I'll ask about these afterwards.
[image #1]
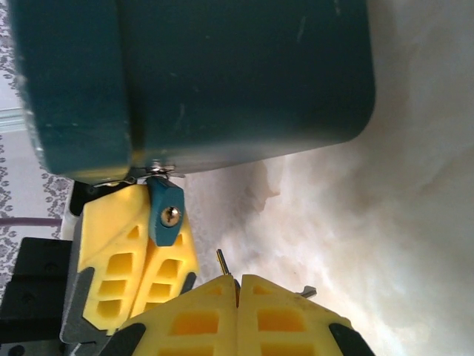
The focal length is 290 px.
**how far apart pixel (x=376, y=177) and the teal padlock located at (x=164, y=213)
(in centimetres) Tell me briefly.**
Around 7.9 cm, point to point.

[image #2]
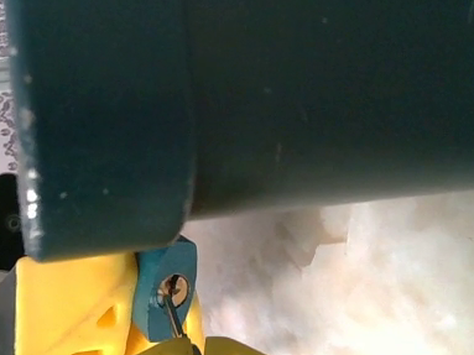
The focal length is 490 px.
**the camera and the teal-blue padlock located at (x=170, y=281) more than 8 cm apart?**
Yes

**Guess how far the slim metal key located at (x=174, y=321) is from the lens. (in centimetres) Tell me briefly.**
Estimated at 11.6 cm.

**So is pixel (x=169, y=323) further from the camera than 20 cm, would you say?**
No

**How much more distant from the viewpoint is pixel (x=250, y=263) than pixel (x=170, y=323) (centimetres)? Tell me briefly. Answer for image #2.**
Around 10.7 cm deeper.

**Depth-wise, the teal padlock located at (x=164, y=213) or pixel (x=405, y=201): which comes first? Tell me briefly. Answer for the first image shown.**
Pixel (x=405, y=201), by the look of it.

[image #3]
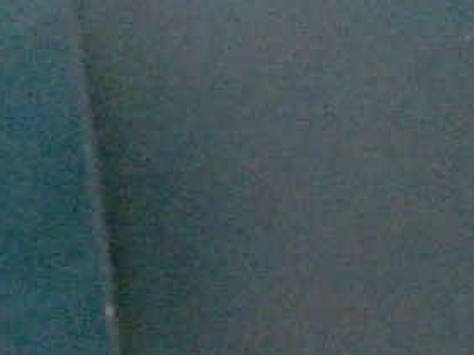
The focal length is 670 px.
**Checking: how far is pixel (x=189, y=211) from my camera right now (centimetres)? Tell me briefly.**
About 6.1 cm from the camera.

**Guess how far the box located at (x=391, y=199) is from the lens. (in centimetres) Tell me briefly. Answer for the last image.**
About 6.5 cm from the camera.

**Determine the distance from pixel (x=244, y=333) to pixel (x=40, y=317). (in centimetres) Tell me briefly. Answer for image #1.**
It comes to 13.2 cm.

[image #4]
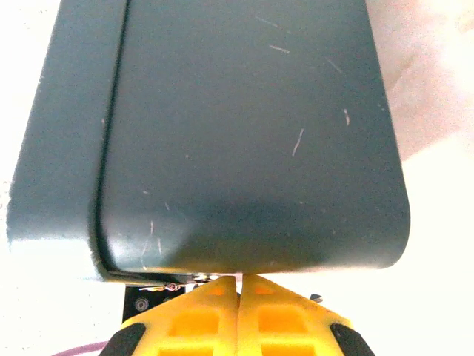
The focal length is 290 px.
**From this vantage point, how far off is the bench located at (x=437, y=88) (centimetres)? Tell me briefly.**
About 8.3 cm from the camera.

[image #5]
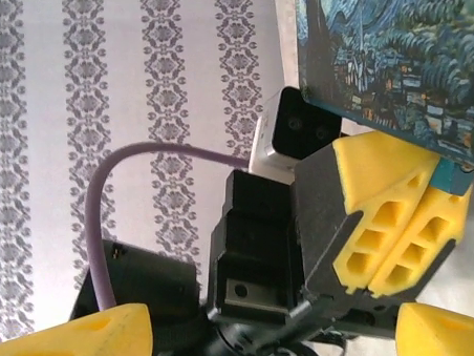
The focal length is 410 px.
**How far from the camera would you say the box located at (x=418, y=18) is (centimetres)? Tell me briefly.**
Looks like 8.9 cm.

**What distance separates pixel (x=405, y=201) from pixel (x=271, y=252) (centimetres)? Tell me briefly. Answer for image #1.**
That's roughly 10.6 cm.

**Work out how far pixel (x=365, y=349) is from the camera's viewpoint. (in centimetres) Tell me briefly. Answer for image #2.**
I'd estimate 15.7 cm.

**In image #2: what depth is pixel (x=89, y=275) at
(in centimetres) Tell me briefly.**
Roughly 11.7 cm from the viewpoint.

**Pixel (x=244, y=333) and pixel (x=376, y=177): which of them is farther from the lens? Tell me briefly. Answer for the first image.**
Pixel (x=376, y=177), I'd say.

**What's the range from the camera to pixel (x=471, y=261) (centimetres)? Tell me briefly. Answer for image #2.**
Looks like 11.2 cm.

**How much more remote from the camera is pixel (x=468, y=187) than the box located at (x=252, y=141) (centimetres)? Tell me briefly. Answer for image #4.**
Pixel (x=468, y=187) sits 2.0 cm further back.

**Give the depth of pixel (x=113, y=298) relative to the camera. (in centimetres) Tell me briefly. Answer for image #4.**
It's roughly 61.4 cm from the lens.

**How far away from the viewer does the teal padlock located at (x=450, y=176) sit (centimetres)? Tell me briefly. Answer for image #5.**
The depth is 13.2 cm.

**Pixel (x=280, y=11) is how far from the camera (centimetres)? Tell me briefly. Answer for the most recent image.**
That's 66.0 cm.

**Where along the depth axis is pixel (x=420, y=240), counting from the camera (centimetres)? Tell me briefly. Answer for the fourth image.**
Pixel (x=420, y=240) sits about 10.6 cm away.

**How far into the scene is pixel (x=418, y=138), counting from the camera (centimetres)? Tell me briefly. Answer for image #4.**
Close to 9.4 cm.

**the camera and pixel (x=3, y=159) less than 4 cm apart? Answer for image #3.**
No

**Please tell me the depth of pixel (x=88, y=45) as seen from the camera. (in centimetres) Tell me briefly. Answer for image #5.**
The depth is 74.2 cm.

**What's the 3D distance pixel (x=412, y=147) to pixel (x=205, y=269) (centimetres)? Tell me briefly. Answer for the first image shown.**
About 33.2 cm, straight-line.

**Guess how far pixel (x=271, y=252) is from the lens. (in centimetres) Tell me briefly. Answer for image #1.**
It's 18.2 cm away.

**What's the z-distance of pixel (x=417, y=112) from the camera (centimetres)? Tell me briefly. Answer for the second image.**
6.3 cm, roughly.

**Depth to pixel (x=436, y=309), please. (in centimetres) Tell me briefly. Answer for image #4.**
About 10.8 cm.

